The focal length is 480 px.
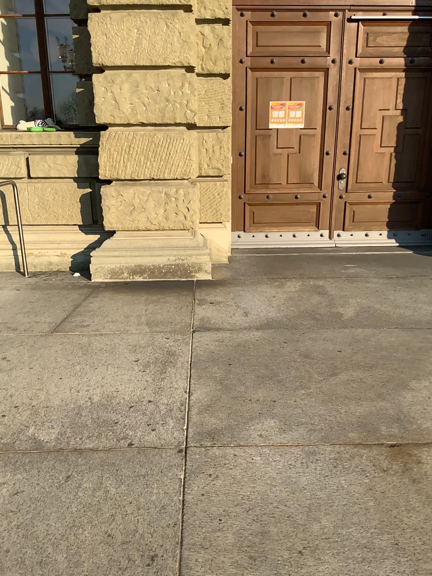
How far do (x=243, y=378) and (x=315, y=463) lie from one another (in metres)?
0.83

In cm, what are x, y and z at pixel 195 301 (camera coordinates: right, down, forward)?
(-17, 17, 410)

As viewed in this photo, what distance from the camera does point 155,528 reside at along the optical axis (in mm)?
1716

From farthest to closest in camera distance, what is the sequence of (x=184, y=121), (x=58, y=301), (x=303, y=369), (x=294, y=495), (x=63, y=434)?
(x=184, y=121), (x=58, y=301), (x=303, y=369), (x=63, y=434), (x=294, y=495)

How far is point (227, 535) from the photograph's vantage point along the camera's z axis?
5.52ft

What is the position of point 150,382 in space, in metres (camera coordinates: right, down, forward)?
(-0.37, 0.58, 2.76)

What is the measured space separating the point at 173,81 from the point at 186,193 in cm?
104

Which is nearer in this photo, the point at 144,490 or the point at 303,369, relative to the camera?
the point at 144,490

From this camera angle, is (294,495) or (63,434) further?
(63,434)

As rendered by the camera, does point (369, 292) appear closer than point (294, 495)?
No

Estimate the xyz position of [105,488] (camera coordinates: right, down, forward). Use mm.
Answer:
(-439, 830, 1915)

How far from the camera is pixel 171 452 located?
7.02 ft

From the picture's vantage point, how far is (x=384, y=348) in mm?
3152

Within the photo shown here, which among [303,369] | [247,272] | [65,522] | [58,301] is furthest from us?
[247,272]

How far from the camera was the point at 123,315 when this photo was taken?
3.81 meters

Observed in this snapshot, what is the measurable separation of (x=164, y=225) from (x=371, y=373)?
2704mm

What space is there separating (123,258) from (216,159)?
1.36m

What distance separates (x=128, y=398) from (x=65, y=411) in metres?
0.33

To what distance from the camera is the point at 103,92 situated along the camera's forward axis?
4.46 meters

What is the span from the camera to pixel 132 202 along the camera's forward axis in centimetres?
478

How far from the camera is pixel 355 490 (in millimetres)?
1888

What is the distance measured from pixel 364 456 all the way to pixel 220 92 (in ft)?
12.7

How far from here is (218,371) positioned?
2895 mm
